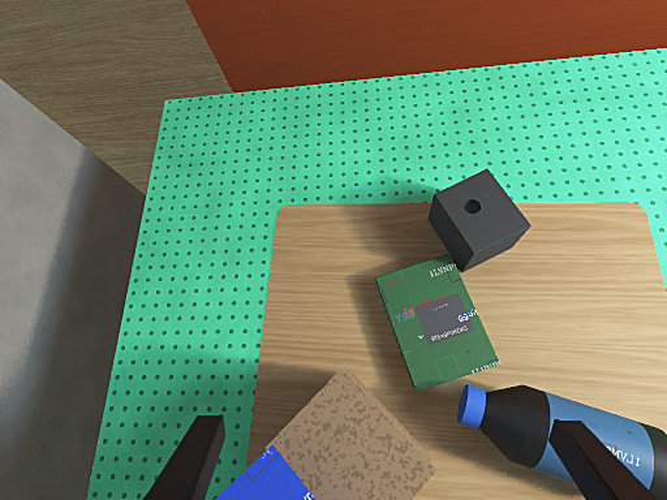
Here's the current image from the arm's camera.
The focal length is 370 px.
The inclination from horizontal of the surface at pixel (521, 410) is 35 degrees.
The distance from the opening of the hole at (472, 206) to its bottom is 0.3 inches.
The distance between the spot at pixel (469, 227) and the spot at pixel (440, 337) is 3.9 inches.
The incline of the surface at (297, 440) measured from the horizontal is 0 degrees.
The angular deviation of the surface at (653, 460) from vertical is 81 degrees.
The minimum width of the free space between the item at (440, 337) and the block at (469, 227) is 0.2 inches.
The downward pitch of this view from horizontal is 68 degrees.
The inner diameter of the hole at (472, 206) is 0.6 inches.
